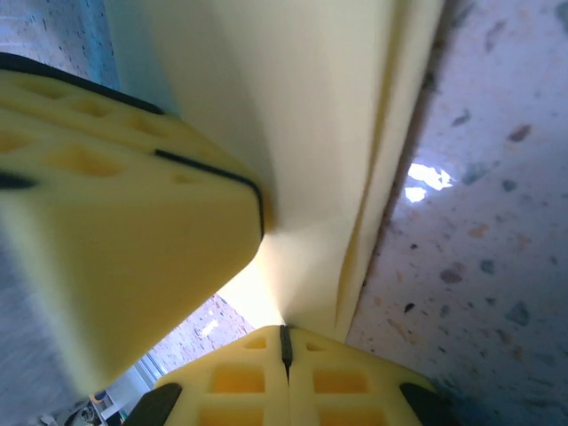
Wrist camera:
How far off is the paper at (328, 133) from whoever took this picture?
About 0.057 m
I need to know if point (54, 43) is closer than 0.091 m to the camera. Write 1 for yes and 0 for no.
0
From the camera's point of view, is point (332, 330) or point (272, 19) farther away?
Point (332, 330)
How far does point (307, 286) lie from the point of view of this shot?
About 0.076 m
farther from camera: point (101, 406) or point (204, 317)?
Point (101, 406)
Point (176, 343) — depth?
About 0.181 m
